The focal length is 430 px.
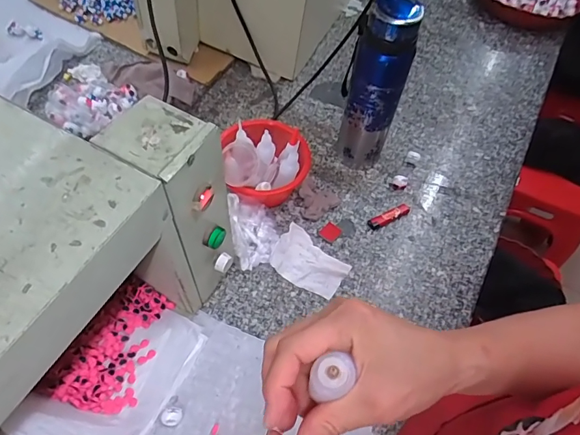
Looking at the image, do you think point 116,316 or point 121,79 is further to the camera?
point 121,79

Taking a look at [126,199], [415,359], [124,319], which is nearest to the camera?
[415,359]

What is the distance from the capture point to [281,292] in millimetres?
638

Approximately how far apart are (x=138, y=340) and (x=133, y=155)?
0.934ft

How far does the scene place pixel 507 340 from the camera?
28.1 centimetres

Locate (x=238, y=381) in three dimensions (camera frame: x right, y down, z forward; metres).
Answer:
(-0.069, 0.222, 0.562)

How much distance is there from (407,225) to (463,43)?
0.518 meters

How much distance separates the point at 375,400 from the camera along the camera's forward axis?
21.5 cm

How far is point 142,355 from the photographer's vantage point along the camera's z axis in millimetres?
554

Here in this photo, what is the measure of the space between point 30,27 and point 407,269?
88.6cm

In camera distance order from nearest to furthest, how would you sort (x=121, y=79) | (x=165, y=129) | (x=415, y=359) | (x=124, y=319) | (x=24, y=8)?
(x=415, y=359)
(x=165, y=129)
(x=124, y=319)
(x=121, y=79)
(x=24, y=8)

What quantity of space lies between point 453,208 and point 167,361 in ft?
1.718

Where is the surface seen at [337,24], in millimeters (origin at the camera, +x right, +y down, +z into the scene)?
(108, -427, 1008)

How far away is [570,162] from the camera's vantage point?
1.128 meters

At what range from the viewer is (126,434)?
0.487 metres

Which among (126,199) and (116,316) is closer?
(126,199)

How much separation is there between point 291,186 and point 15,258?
1.349ft

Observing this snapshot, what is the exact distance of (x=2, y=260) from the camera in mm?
327

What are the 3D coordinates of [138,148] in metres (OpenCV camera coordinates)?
(-0.135, -0.060, 0.397)

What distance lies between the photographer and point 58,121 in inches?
30.41

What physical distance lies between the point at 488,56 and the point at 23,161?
93.7cm

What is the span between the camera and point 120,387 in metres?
0.531
